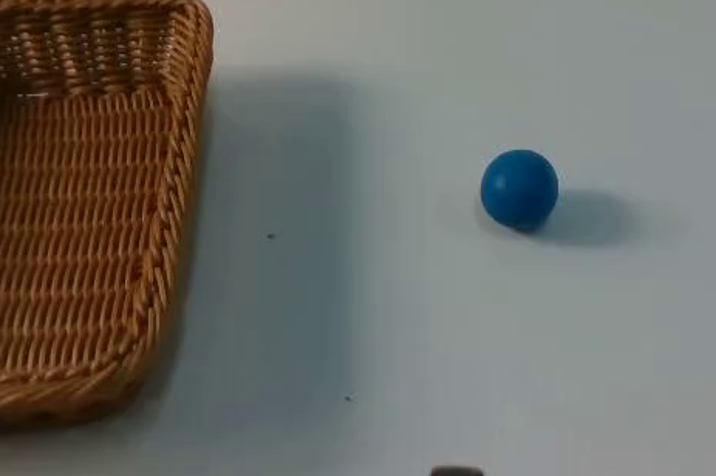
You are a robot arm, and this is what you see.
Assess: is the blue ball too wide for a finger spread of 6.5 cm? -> No.
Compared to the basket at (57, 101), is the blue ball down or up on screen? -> down
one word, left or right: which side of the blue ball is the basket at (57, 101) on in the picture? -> left
